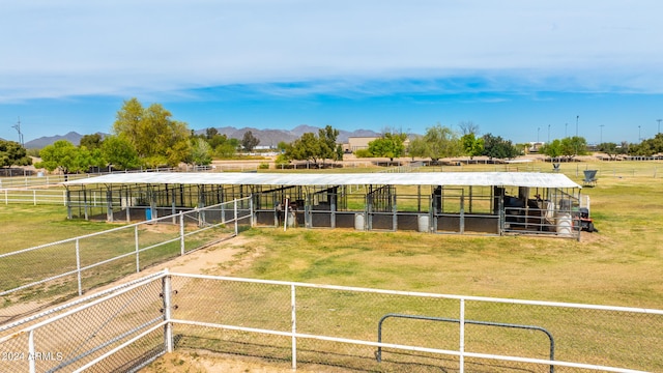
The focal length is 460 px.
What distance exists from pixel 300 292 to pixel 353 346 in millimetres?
3699

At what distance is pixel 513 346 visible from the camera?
8688mm

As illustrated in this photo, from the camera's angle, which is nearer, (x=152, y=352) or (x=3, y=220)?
(x=152, y=352)

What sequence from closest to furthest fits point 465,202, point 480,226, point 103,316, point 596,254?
point 103,316
point 596,254
point 480,226
point 465,202

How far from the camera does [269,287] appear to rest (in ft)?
42.5

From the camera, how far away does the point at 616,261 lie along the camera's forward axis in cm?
1602

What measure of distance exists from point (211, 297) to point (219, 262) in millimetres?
4046

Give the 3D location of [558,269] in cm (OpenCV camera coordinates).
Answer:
(743, 272, 1497)

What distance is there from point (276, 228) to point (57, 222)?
12.7 meters

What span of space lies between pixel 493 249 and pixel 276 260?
867cm

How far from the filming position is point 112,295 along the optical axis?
283 inches

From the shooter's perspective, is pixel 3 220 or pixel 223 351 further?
pixel 3 220

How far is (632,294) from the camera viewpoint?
12039 mm

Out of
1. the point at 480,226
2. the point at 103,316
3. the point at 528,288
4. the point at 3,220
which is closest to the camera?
the point at 103,316

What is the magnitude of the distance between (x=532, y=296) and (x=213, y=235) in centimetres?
1393

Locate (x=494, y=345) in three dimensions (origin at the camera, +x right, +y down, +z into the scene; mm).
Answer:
(3110, 3031, 8734)

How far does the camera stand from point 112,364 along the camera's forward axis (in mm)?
7891

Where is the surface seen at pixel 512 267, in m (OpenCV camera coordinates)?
(6.04, 2.72, 15.30)

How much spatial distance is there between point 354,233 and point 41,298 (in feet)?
42.8

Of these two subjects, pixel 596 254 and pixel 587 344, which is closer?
pixel 587 344

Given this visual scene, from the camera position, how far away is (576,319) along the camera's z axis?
1018 cm

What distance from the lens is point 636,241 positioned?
62.7ft

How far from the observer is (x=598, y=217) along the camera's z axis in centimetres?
2539
